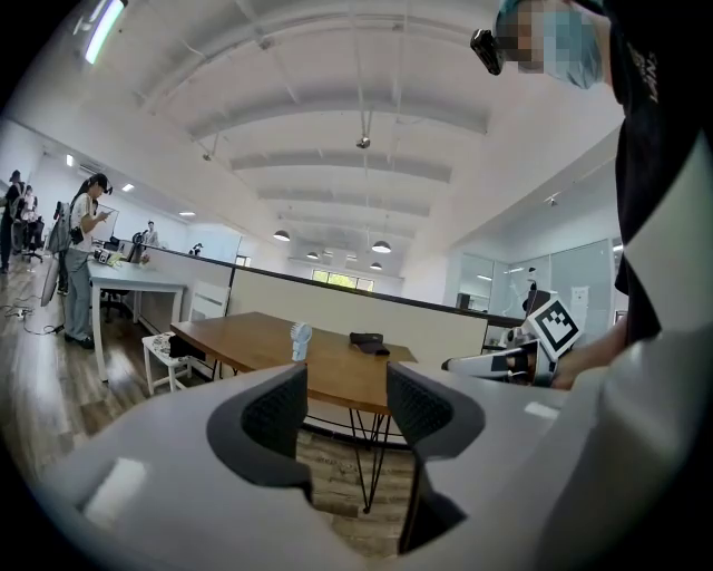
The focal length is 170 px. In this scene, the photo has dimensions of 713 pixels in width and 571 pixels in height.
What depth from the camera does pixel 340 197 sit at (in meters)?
4.528

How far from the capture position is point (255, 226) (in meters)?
5.008

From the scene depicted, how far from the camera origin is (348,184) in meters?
3.974

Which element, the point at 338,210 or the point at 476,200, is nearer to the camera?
the point at 476,200

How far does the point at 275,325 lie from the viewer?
864 millimetres

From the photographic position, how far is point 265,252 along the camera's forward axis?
5.681 m

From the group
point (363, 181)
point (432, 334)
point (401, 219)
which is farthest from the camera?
point (401, 219)

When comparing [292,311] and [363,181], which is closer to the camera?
[292,311]

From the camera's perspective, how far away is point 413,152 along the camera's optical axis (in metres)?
2.687

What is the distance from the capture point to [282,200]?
4.704m

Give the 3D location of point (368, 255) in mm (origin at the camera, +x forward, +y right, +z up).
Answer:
(6203, 518, 1013)

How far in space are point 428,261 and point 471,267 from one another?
123.1cm

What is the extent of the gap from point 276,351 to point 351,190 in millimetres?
4556

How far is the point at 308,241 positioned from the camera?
643.2cm

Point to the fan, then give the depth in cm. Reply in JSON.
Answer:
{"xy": [300, 341], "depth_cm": 52.0}

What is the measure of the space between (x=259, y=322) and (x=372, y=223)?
534.3 cm

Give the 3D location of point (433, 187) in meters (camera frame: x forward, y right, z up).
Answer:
(3.454, 1.889, 2.260)

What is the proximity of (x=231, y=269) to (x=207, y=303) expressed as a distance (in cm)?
30.4
